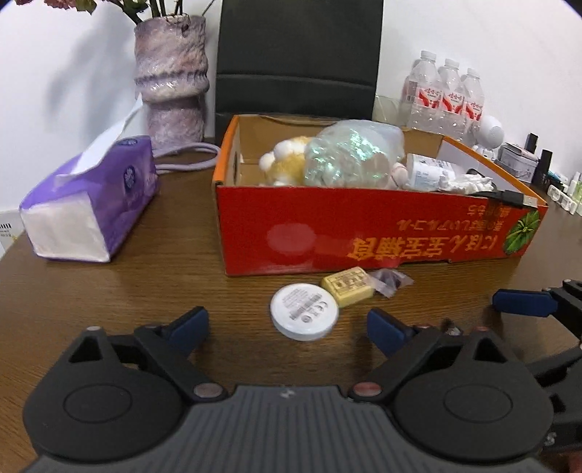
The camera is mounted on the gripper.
### Camera-wise, the surface at [485, 290] or the surface at [218, 430], which is closer?
surface at [218, 430]

### What is the distance between the camera and the surface at [180, 179], in centimeters? A rough figure will do.
32

### distance from camera to the surface at [465, 149], in centimeters? A rough figure will do.
32

### What distance separates the surface at [172, 83] from the surface at [485, 290], in centimeters? A rough figure will do.
48

### What's the distance to the surface at [91, 56] from the camera position, in centimeters? A rough figure will do.
36

### How far away from the viewer does the surface at [166, 36] sit, in centimeters? A rough figure will do.
29

### Camera distance of the surface at [172, 83], in centimeters? A rough figure will do.
34

